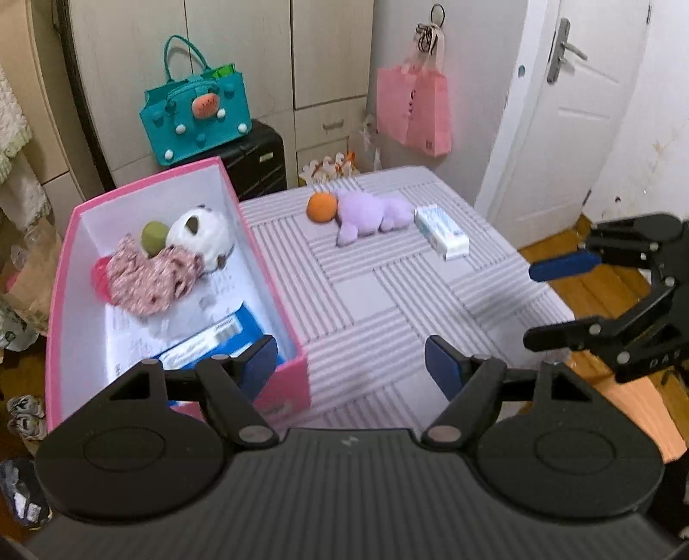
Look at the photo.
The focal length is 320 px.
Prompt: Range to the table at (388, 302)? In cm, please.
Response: That's 36.1 centimeters.

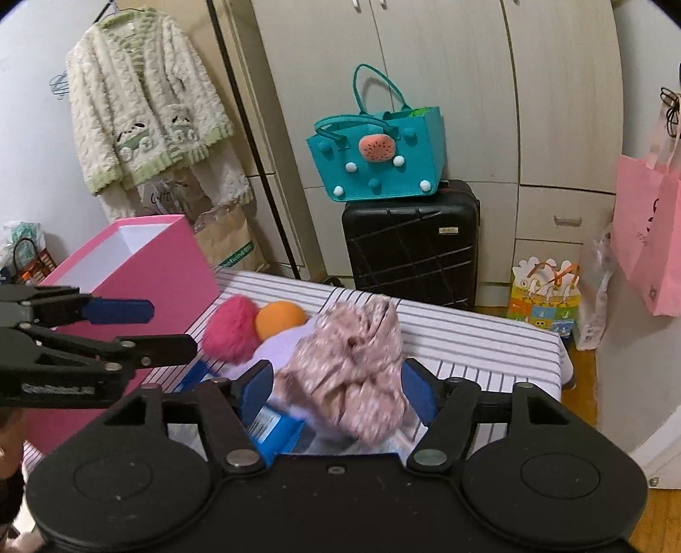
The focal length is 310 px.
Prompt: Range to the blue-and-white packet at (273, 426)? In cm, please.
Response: That's 19.9 centimeters.

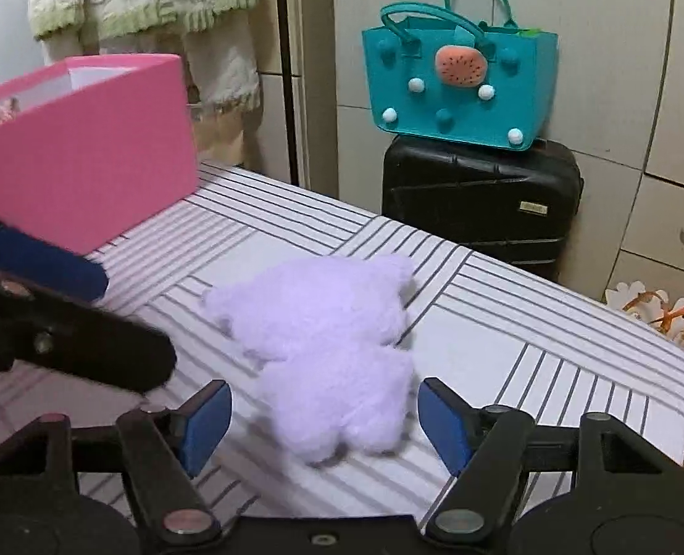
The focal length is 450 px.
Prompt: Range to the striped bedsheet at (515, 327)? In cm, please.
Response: That's 22.8 centimeters.

